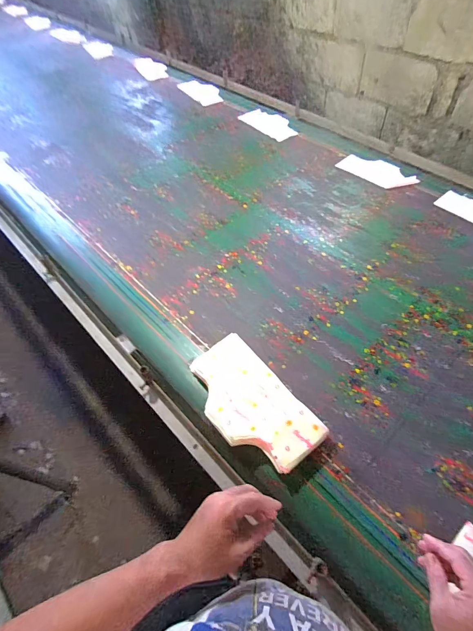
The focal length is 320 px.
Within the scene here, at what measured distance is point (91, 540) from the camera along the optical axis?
135.5cm

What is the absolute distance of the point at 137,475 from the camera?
1.477m

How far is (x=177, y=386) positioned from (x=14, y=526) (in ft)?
3.907

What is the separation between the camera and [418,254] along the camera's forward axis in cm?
92.6

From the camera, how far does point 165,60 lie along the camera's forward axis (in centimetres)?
194.1

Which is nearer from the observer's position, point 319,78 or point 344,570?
point 344,570

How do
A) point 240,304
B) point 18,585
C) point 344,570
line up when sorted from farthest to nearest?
point 18,585, point 240,304, point 344,570

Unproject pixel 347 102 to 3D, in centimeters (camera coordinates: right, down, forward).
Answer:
(61.3, -115.1, 177.2)

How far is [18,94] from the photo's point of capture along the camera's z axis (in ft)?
5.861

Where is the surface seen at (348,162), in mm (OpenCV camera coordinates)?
(443, -593, 1254)

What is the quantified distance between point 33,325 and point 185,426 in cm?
155.0

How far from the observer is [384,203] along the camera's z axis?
108.9 cm

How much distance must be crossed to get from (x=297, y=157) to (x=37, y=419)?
1.730 metres

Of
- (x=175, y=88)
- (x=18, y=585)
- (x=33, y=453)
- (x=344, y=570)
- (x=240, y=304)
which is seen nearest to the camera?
(x=344, y=570)

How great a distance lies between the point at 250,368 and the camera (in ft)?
2.286

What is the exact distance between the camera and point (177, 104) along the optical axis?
162.3cm

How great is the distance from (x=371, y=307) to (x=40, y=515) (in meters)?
1.530

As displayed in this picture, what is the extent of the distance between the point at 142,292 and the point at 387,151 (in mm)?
1111

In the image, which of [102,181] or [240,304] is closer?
[240,304]

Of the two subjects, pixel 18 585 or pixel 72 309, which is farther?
pixel 18 585

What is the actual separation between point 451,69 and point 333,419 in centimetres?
160.9

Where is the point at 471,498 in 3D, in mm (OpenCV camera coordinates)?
(438, 342, 538)

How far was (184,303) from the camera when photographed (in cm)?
89.5
